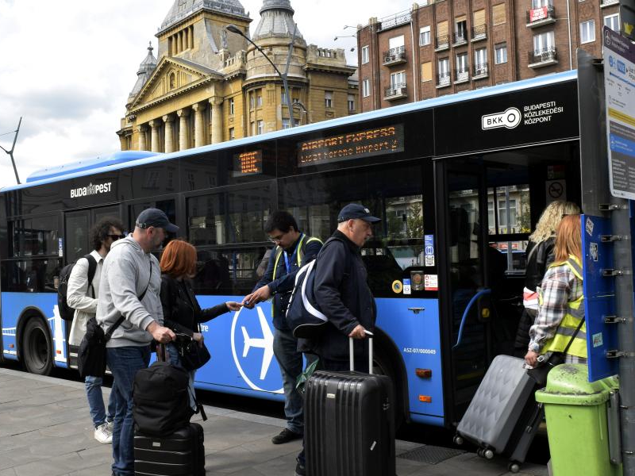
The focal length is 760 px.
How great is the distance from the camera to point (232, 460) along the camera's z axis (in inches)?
226

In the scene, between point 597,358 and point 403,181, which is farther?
point 403,181

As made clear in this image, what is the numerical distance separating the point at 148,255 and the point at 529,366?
8.65 ft

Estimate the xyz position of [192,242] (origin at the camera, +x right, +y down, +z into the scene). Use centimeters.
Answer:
(-136, 5, 823)

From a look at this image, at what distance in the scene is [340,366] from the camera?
4901 mm

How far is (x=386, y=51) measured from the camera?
57.2 m

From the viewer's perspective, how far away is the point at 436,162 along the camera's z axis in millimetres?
6065

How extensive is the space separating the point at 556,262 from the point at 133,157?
6381 mm

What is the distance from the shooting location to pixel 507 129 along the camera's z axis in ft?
18.5

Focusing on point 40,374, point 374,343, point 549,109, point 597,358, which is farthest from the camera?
point 40,374

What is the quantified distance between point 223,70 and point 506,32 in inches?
1470

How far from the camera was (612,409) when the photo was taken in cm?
386

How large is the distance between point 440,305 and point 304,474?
1.72 meters

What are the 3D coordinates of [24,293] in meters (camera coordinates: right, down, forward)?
(-4.28, 0.81, 11.10)

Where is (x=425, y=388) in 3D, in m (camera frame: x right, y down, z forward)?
(0.87, 1.20, 6.06)

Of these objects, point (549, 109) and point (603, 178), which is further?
point (549, 109)

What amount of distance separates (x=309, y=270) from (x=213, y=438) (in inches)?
85.9

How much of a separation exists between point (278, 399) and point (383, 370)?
1452mm

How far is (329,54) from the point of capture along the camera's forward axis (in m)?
75.2

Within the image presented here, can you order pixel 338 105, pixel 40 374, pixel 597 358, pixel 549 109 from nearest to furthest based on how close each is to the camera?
pixel 597 358, pixel 549 109, pixel 40 374, pixel 338 105

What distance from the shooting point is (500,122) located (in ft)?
18.6

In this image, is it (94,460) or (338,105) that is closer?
(94,460)

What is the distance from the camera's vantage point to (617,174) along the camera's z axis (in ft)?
11.5
